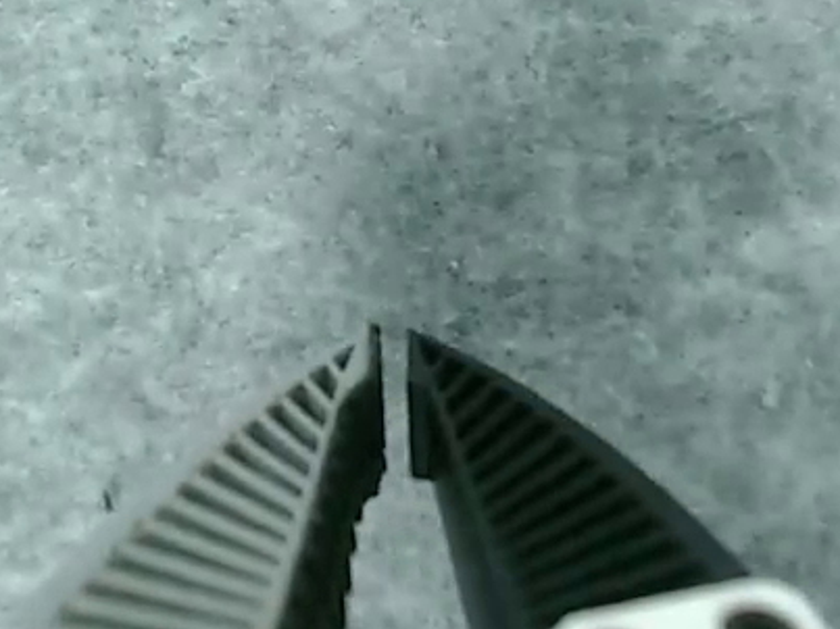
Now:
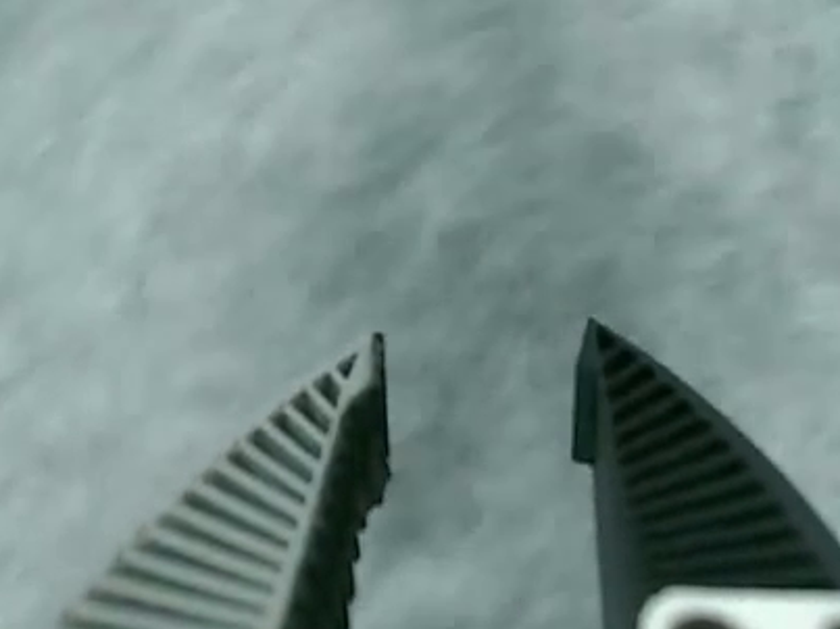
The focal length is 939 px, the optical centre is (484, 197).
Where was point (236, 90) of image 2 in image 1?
out of view
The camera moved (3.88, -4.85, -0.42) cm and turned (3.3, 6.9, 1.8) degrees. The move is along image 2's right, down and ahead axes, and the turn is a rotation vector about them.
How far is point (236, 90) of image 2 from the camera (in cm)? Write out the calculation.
Same point in image 1: out of view, so can't triangulate
Estimated depth ≈ 17.7 cm
